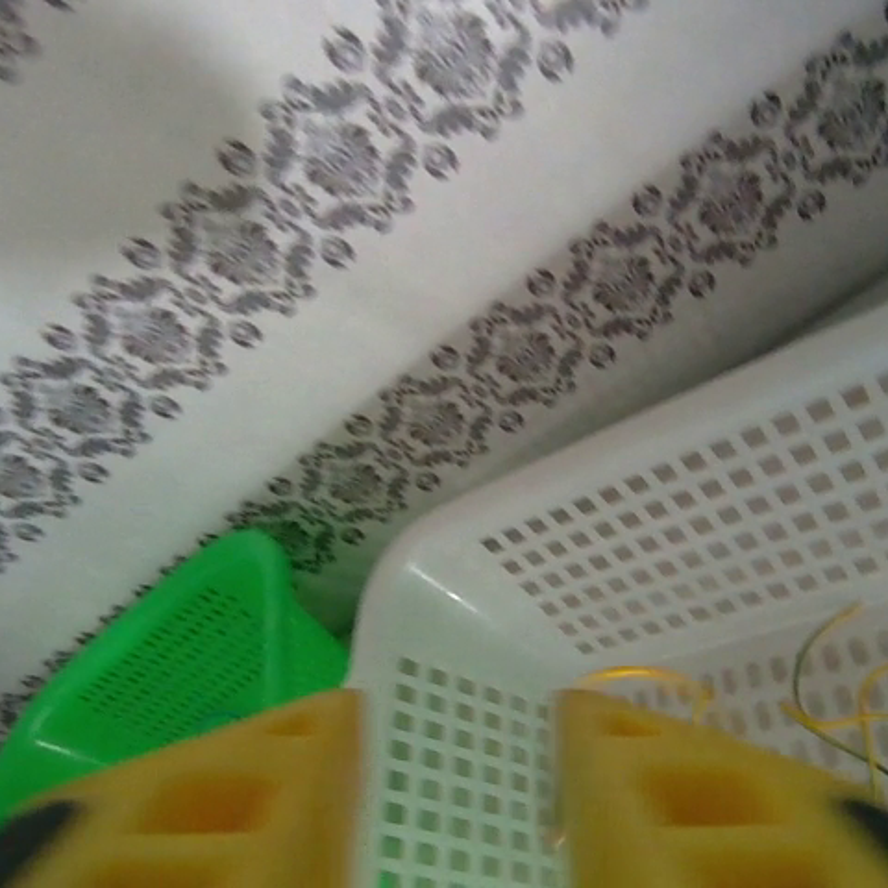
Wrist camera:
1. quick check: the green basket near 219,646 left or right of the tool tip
left
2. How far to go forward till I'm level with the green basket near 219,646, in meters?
0.280 m
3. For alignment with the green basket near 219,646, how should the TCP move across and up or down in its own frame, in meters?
left: 0.144 m; down: 0.228 m
